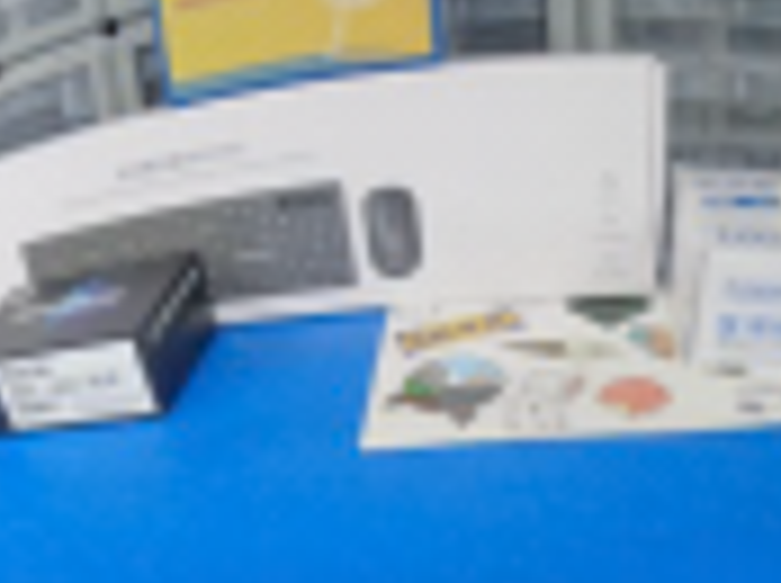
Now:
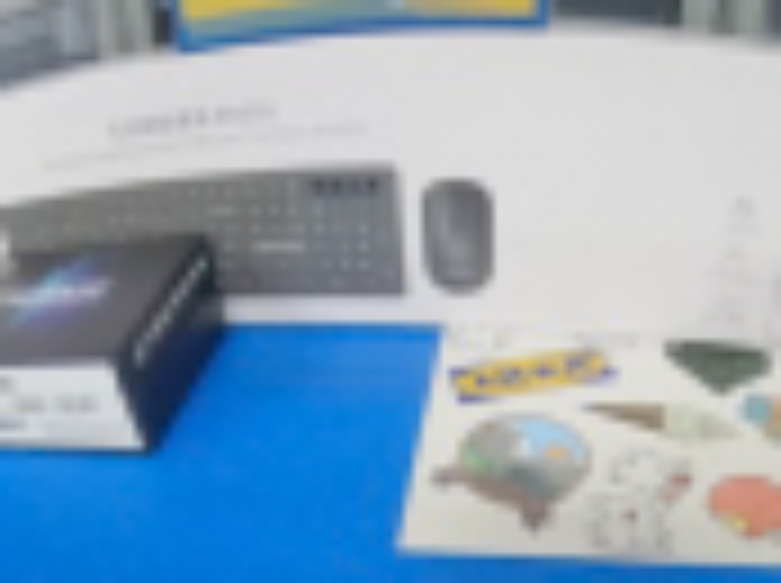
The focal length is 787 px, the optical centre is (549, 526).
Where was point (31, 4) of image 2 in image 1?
[37, 79]
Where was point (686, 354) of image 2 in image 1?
[582, 306]
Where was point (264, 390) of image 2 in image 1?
[251, 369]
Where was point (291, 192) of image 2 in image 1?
[262, 210]
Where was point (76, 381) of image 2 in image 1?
[103, 359]
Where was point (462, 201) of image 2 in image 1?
[393, 204]
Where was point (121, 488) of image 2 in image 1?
[141, 442]
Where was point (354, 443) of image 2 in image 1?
[323, 390]
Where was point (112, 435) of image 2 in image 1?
[132, 402]
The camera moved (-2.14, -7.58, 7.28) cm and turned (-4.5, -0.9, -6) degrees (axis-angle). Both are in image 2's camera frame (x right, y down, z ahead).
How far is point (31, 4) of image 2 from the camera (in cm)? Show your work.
Match in image 1: (37, 79)
Lens distortion: too large to triangulate
Depth by eye ≈ 26.8 cm
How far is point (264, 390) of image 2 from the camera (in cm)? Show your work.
Match in image 1: (251, 369)
Lens distortion: too large to triangulate
Depth by eye ≈ 32.1 cm
